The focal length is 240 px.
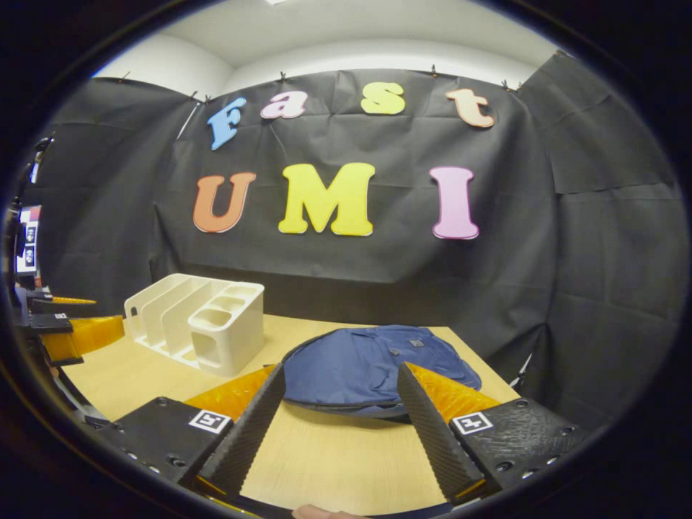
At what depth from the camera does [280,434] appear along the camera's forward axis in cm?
25.3

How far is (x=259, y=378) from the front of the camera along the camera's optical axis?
113 millimetres

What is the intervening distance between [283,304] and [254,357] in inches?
14.29

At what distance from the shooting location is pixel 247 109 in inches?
34.60

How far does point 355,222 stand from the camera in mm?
807

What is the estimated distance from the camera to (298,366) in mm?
402

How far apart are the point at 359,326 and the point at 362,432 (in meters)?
0.53

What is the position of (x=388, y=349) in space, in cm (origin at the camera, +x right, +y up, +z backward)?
(9.2, -22.0, -45.7)

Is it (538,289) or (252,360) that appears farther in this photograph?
(538,289)

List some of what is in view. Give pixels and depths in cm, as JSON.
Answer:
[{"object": "dark blue fabric schoolbag", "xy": [378, 368], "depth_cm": 38.1}]

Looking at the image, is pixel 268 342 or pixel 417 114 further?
pixel 417 114

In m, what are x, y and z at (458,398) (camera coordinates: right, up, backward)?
(0.055, -0.076, -0.081)

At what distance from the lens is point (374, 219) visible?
799 mm

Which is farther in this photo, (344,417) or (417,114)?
(417,114)

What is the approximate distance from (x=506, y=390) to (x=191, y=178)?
1.51m

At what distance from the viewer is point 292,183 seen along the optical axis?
33.11 inches

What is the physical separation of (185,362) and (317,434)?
13.78 inches

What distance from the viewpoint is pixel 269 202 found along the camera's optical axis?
2.794ft
